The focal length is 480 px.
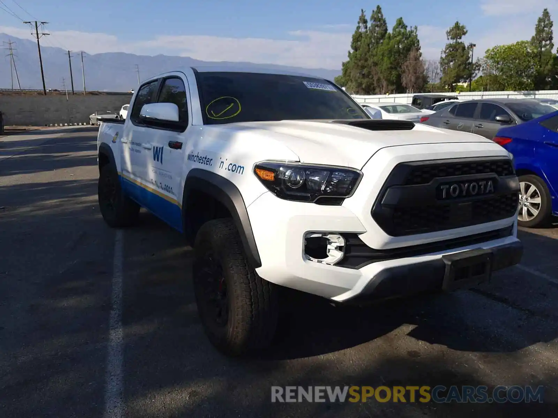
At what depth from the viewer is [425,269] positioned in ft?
8.29

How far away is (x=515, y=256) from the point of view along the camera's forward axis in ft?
9.49

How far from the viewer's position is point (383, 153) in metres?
2.50

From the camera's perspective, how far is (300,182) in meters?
2.49

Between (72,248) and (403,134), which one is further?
(72,248)

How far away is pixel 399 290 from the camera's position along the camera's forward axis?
97.7 inches

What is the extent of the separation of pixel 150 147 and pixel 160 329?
1.69 meters

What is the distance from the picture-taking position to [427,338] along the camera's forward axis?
3344 millimetres

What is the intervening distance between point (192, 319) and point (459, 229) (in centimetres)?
201

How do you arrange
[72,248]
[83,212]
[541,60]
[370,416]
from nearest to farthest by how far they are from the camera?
[370,416], [72,248], [83,212], [541,60]

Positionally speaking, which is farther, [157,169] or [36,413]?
[157,169]

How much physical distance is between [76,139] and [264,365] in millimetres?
23131

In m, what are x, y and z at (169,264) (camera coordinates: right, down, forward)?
(-1.09, 0.55, 4.81)

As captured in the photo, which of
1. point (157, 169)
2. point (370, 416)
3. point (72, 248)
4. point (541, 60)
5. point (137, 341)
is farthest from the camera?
point (541, 60)

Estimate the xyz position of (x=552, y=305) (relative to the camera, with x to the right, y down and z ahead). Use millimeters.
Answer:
(2147, 759, 3797)

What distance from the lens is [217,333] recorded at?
304cm

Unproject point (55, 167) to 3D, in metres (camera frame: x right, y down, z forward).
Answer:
(-5.71, -1.07, 12.41)

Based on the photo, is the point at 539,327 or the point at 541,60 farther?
the point at 541,60

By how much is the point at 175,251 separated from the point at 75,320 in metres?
1.70

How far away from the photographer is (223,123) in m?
3.51

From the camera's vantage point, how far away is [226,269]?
2.81 meters

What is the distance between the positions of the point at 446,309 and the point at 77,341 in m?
2.71

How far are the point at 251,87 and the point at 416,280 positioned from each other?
2.19m
